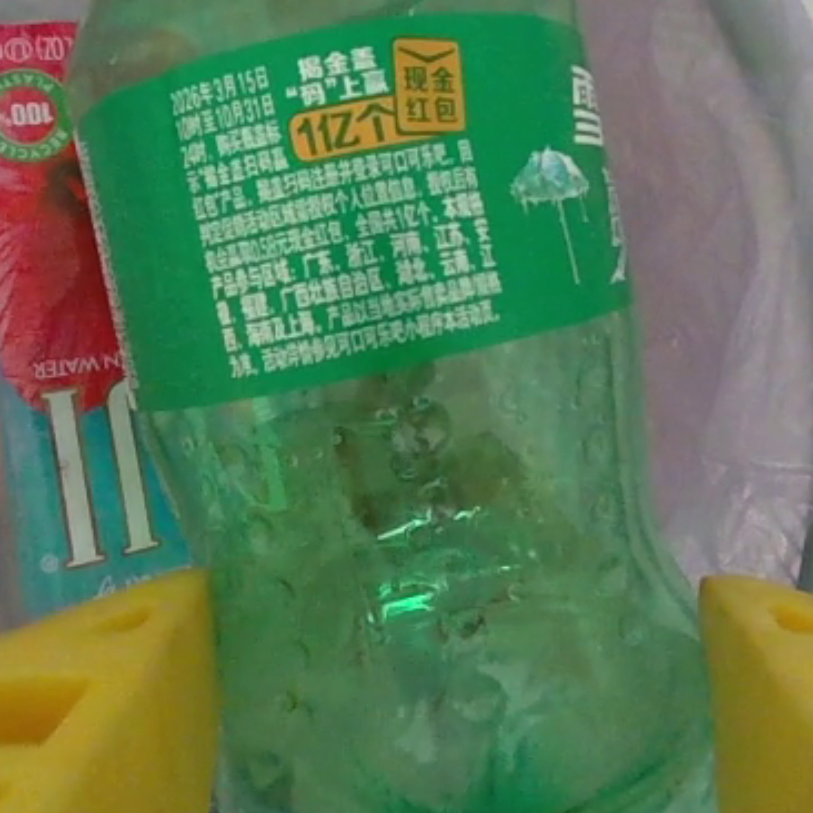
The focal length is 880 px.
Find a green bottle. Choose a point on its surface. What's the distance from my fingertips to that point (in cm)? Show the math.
Where the fingertips would meet: pixel (461, 624), depth ≈ 9.3 cm
Green bottle: pixel (336, 103), depth ≈ 7.8 cm
Forward = object depth - fingertip depth = 7.8 - 9.3 = -1.5 cm
Right of the fingertips ≈ -1.1 cm
Down from the fingertips ≈ -5.2 cm
Distance = √(forward² + right² + down²) = √((-1.5)² + (-1.1)² + (-5.2)²) = 5.5 cm
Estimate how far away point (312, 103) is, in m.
0.08
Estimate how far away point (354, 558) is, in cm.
8.0
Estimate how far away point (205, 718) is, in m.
0.08
